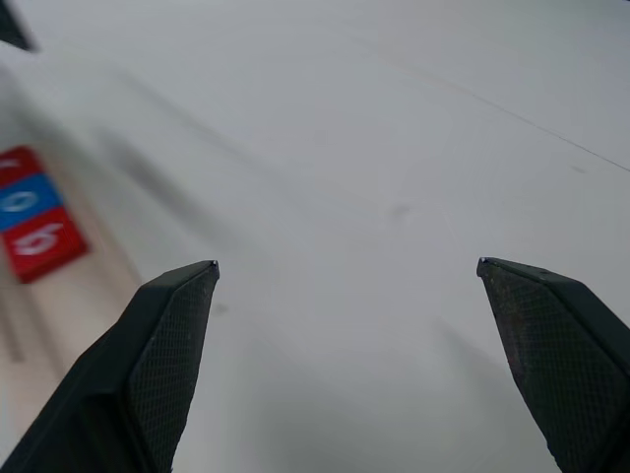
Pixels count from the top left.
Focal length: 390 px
Does the surface at (172, 348) sit beyond the 4in mark from the camera? (yes/no)

no

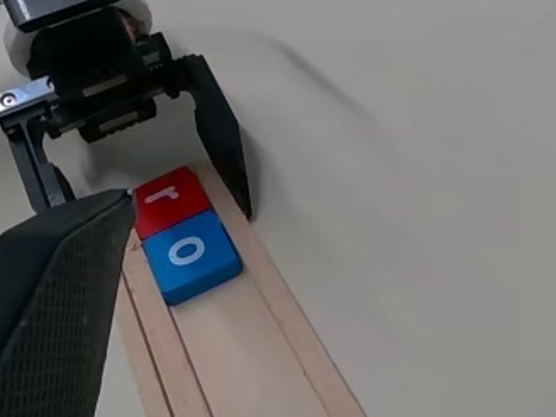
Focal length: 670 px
Does the surface at (277, 287) sit beyond the 5in mark from the camera? (yes/no)

yes

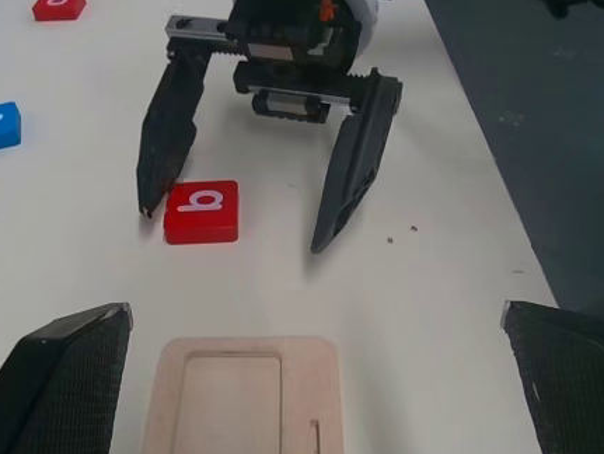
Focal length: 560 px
Does the surface at (307, 2) sit beyond the 5in mark from the camera? (yes/no)

yes

